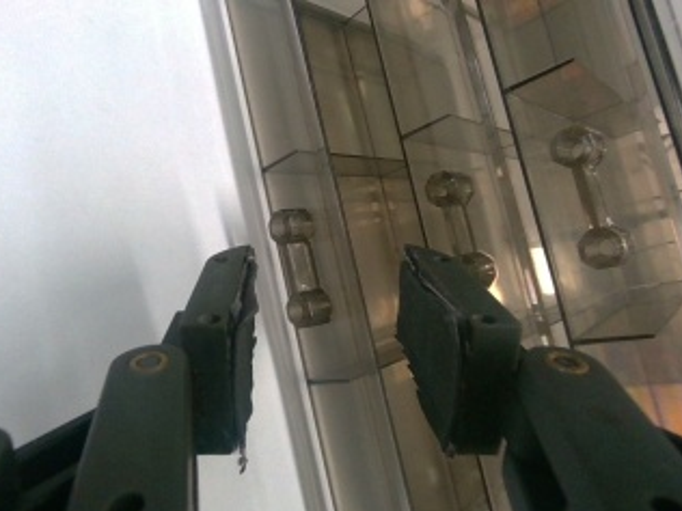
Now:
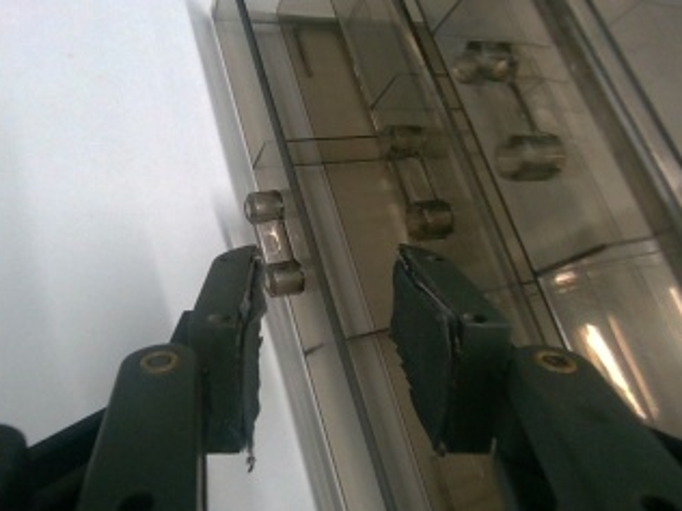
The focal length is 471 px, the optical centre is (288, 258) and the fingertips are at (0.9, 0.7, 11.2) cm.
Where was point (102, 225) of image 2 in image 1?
[95, 218]
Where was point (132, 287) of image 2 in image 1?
[129, 296]
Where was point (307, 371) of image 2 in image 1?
[308, 399]
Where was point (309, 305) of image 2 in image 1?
[333, 334]
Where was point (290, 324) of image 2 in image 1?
[292, 350]
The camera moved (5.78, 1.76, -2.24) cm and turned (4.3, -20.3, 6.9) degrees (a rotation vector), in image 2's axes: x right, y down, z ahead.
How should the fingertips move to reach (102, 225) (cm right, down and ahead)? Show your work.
Same point in image 1: (95, 218)
Lens distortion: small
Without the rotation = (95, 218) rotated by (-4.3, 20.3, -6.9) degrees = (271, 267)
Shift in x = 271 - 102 = 169 px
Pixels from centre = 271 - 288 = -17 px
Depth = (focal length * move right - pixels from centre * move ahead) / shift = (471 * 5.78 - (-17) * (-2.24)) / 169 = (2722.38 - 38.08) / 169 = 2684.3 / 169 = 15.9 cm
Right of the camera = (x - centre x) * depth / focal length = (102 - 288) * 15.9 / 471 = -6.3 cm
Down from the camera = (y - centre y) * depth / focal length = (225 - 258) * 15.9 / 471 = -1.1 cm
From the fingertips = (right, down, depth) - fingertips = (-6.3, -1.1, 15.9) - (0.9, 0.7, 11.2) = (-7.2, -1.8, 4.7) cm
Would the fingertips close on that exact spot? no
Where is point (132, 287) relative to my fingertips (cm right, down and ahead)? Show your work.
Same point in image 1: (129, 296)
Lens distortion: small
Without the rotation = (129, 296) rotated by (-4.3, 20.3, -6.9) degrees = (308, 338)
Shift in x = 308 - 132 = 176 px
Pixels from centre = 308 - 288 = 20 px
Depth = (focal length * move right - pixels from centre * move ahead) / shift = (471 * 5.78 - 20 * (-2.24)) / 176 = (2722.38 - (-44.8)) / 176 = 2767.18 / 176 = 15.7 cm
Right of the camera = (x - centre x) * depth / focal length = (132 - 288) * 15.7 / 471 = -5.2 cm
Down from the camera = (y - centre y) * depth / focal length = (287 - 258) * 15.7 / 471 = 1.0 cm
From the fingertips = (right, down, depth) - fingertips = (-5.2, 1.0, 15.7) - (0.9, 0.7, 11.2) = (-6.1, 0.3, 4.5) cm
Would the fingertips close on that exact spot? no
